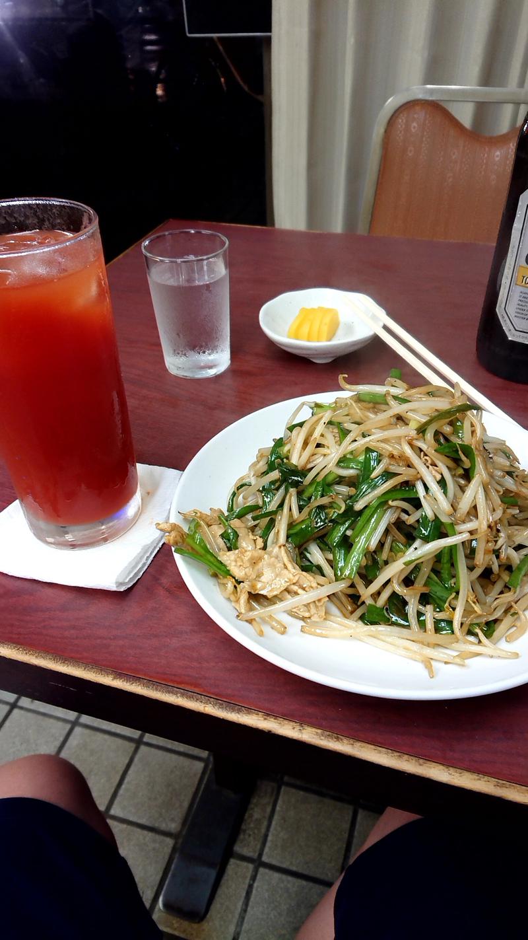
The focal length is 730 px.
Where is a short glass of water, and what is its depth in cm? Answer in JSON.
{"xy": [191, 300], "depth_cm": 50.1}
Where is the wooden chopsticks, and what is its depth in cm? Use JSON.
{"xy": [415, 348], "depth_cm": 47.3}
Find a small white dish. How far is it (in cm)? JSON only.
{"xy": [317, 297], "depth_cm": 56.5}
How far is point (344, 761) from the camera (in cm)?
30.8
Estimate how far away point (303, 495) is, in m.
0.38
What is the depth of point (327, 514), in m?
0.37
